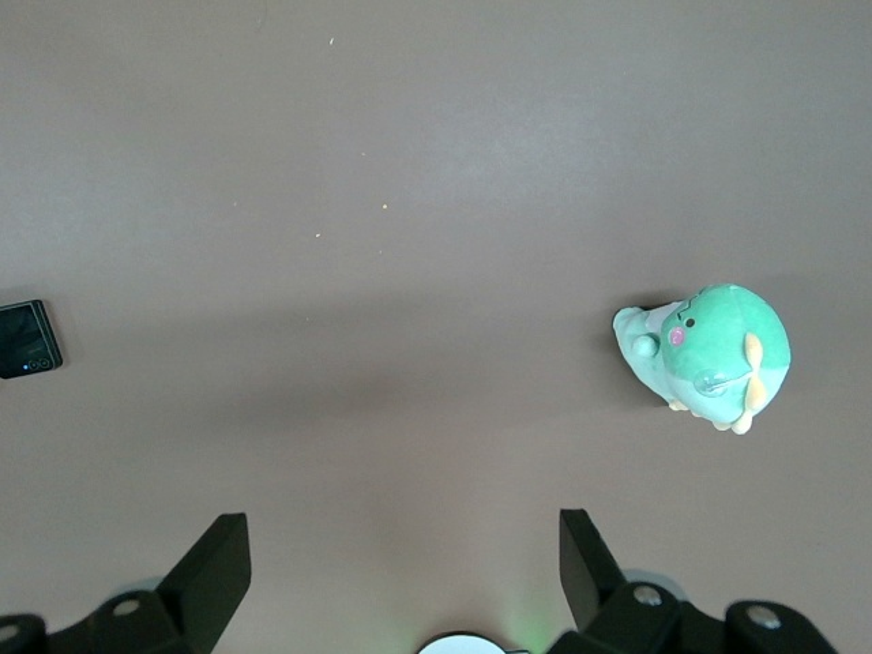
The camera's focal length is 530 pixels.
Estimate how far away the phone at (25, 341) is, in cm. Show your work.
True span ≈ 8.2 cm
Opposite edges: (18, 304), (32, 374)
Span in pixels = √((32 − 18)² + (374 − 304)²) = 71 px
Depth = focal length × true span ÷ span in pixels = 530 × 8.2 ÷ 71 = 61.2 cm
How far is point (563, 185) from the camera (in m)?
0.58
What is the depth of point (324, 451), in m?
0.65
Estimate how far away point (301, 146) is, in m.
0.57
